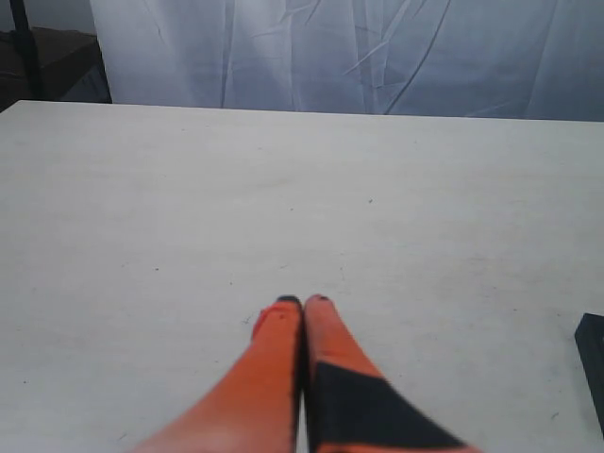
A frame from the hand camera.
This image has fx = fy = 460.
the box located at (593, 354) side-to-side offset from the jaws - right by 193 millimeters
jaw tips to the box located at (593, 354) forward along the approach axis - 157 millimeters
